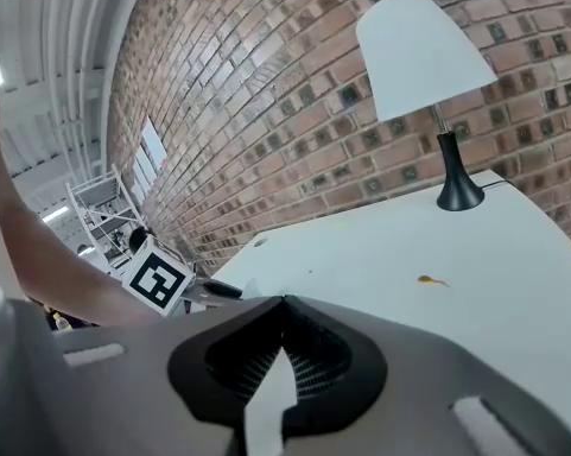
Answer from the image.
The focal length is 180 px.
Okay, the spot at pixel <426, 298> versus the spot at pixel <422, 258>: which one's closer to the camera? the spot at pixel <426, 298>
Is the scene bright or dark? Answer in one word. Bright
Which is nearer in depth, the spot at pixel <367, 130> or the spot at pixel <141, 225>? the spot at pixel <367, 130>
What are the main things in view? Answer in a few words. Lamp, white table, brick wall, cube with black-and-white marker, gripper, someone's arm
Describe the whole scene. A gripper faces a white table that stands against a brick wall. On the table are a lamp with a white shade and black base and a small orange-brown bit of something. To the left are a bare arm and a white cube with a black-and-white marker, with an industrial-looking room behind them.
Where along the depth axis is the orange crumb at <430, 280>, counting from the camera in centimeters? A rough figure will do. 19 cm
